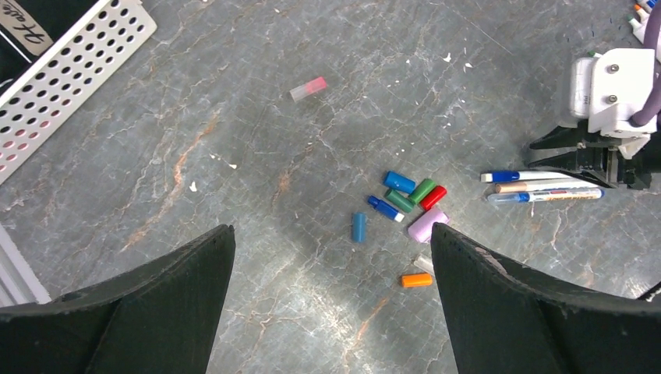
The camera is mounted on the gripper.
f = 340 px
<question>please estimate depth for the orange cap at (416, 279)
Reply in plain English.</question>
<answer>It's 360 mm away.</answer>
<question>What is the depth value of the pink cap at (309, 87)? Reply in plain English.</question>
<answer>It's about 362 mm away.</answer>
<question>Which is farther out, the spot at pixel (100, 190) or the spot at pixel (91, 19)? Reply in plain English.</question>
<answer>The spot at pixel (100, 190) sits farther back.</answer>
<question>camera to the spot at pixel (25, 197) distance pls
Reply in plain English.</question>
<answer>Approximately 346 mm.</answer>
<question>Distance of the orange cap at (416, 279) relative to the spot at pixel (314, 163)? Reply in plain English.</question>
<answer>Estimated: 166 mm.</answer>
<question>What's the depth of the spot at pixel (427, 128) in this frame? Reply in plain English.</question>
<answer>Depth: 375 mm.</answer>
